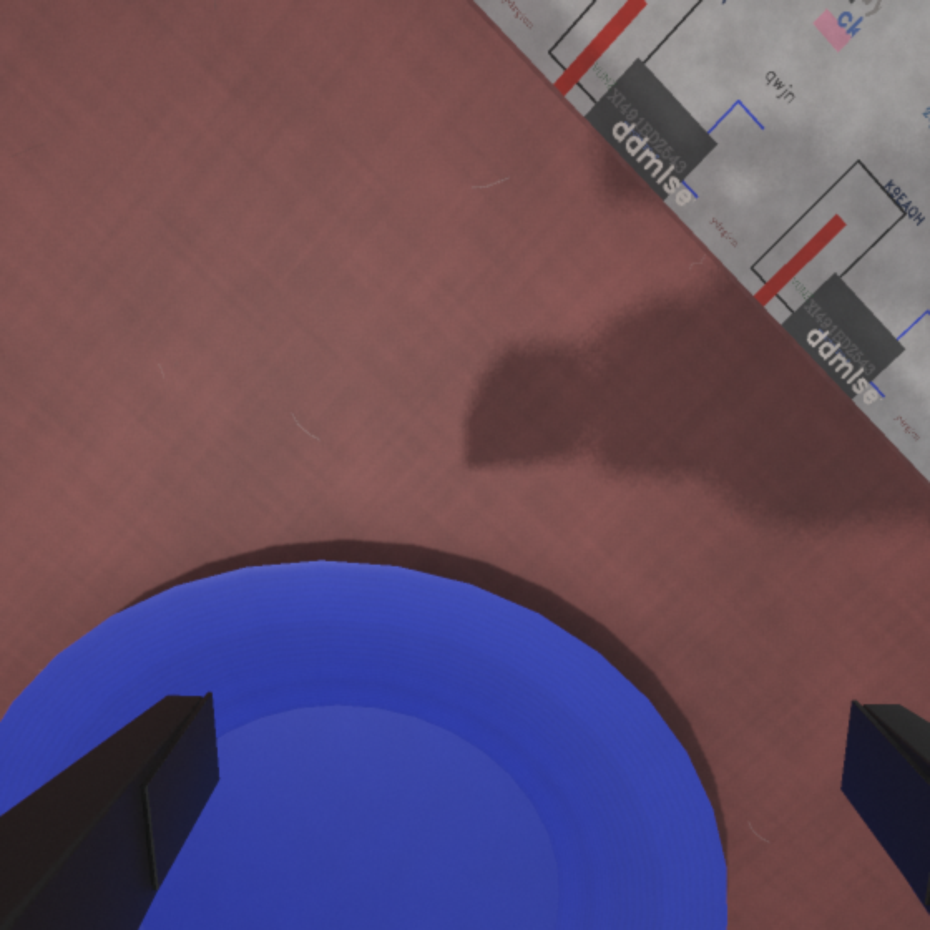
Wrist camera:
[INFO] the plate at [391, 759] offset from fingertips: left by 4 centimetres, down by 9 centimetres, forward by 13 centimetres
[INFO] shift to point the jaws at point [401, 344]: left by 3 centimetres, up by 4 centimetres
[INFO] point [22, 628] L/R of the fingertips: left
[INFO] claw tip to point [155, 651] distance: 16 centimetres
